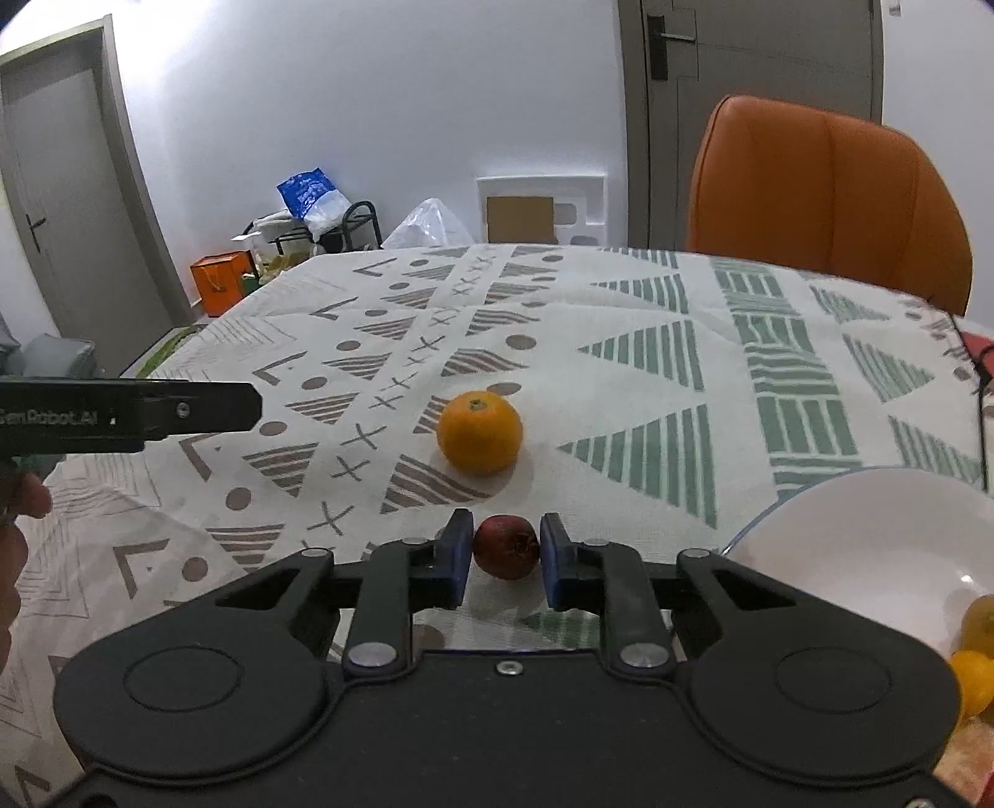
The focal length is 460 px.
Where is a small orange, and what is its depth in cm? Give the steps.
Position in the image: (478, 433)
Edge pixels: (439, 418), (519, 448)
Size in the image = √((519 - 439)² + (448 - 418)²) = 85 px
Actual size ≈ 3.8 cm
Distance = focal length × actual size / size in the image = 460 × 3.8 / 85 = 20.6 cm
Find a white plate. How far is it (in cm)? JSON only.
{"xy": [895, 545], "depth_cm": 12.6}
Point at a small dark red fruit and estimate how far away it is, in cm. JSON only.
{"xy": [505, 545], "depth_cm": 13.8}
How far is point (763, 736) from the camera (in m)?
0.037
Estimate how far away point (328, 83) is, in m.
1.375
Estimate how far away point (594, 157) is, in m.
1.369
